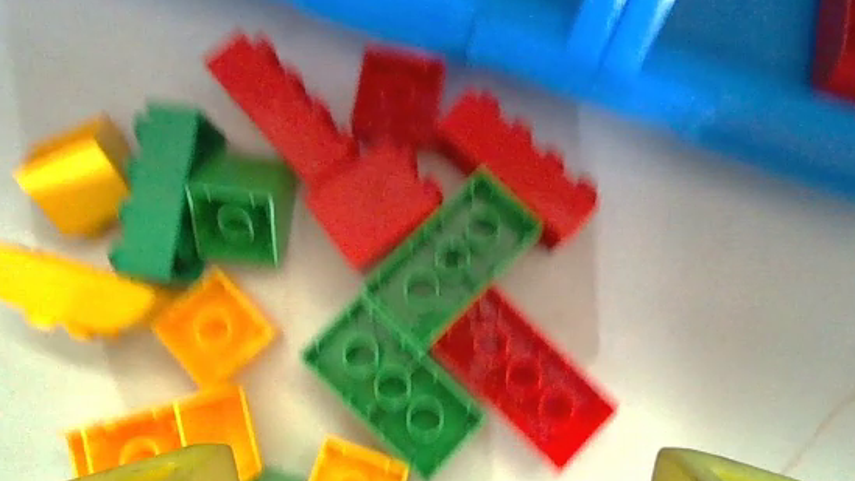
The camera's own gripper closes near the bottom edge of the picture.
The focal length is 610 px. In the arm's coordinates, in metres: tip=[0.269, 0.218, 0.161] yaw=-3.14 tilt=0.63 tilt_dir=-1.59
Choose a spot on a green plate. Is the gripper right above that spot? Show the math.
Green plate: at (397, 375)
Where the gripper would land: (439, 409)
Gap right in the picture: about -0.015 m
Gap up in the picture: about 0.011 m
Picture right, in the arm's axes = (cos(yaw), sin(yaw)) = (cos(-3.14), sin(-3.14)) = (-1.000, -0.002)
Picture up, in the arm's axes = (-sin(yaw), cos(yaw)) = (0.002, -1.000)
Move = gap right * picture right + gap up * picture up = -0.015 * (-1.000, -0.002) + 0.011 * (0.002, -1.000) = (0.015, -0.011) m
Target = tip + move = (0.269, 0.218) + (0.015, -0.011) = (0.284, 0.207) m
Distance to move = sqrt(0.015^2 + (-0.011)^2) = 0.019 m
Lined up (within 0.02 m)? 0.019 < 0.02, so yes
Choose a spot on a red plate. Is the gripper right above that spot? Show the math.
Red plate: at (524, 375)
Where the gripper would land: (439, 409)
Gap right in the picture: about 0.031 m
Gap up in the picture: about 0.012 m
Picture right, in the arm's axes = (cos(yaw), sin(yaw)) = (cos(-3.14), sin(-3.14)) = (-1.000, -0.002)
Picture up, in the arm's axes = (-sin(yaw), cos(yaw)) = (0.002, -1.000)
Move = gap right * picture right + gap up * picture up = 0.031 * (-1.000, -0.002) + 0.012 * (0.002, -1.000) = (-0.031, -0.012) m
Target = tip + move = (0.269, 0.218) + (-0.031, -0.012) = (0.238, 0.206) m
Distance to move = sqrt((-0.031)^2 + (-0.012)^2) = 0.033 m
Lined up (within 0.02 m)? 0.033 >= 0.02, so no
